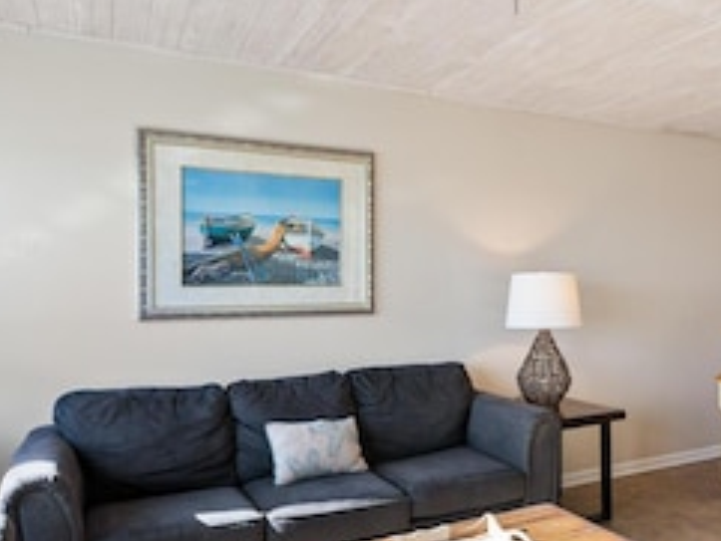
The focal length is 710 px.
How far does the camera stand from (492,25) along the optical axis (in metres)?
2.92

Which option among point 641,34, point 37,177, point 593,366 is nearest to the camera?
point 641,34

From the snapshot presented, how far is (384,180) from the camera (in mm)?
3919

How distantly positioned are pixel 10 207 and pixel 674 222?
3.80 metres

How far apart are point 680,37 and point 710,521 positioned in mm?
2435

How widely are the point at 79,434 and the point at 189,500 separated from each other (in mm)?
528

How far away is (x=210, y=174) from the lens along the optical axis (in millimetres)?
3614

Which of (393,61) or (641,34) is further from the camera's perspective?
(393,61)

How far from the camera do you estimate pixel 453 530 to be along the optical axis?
2249 mm

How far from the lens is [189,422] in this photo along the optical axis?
3.19 metres

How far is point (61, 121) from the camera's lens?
3447mm

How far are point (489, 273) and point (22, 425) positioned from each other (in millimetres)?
2375

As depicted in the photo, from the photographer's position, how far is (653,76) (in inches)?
135

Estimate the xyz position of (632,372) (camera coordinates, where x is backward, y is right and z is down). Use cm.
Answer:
(-442, 184, 68)

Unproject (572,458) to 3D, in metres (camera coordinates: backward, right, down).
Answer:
(-4.20, 1.35, 1.18)

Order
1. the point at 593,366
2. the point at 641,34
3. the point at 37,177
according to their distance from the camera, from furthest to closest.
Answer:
the point at 593,366 → the point at 37,177 → the point at 641,34

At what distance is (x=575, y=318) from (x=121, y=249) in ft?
7.33

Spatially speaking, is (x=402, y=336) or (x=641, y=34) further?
(x=402, y=336)

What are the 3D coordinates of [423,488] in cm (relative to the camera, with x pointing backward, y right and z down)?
(-293, 29, 91)

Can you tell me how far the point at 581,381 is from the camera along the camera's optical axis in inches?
169

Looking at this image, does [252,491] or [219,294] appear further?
[219,294]

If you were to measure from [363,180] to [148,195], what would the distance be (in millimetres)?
1028

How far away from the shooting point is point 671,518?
3475mm
